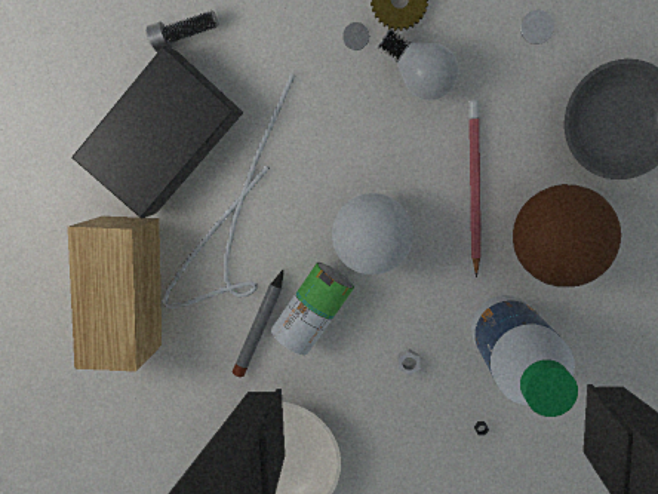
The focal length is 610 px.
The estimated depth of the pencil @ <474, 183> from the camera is 0.433 m.
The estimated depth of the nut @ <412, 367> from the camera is 0.463 m.
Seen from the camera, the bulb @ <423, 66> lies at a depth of 0.393 m.
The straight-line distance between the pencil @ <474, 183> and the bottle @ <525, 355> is 0.134 m.
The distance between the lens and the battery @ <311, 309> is 0.430 m.
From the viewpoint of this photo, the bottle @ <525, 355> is 0.359 m away.
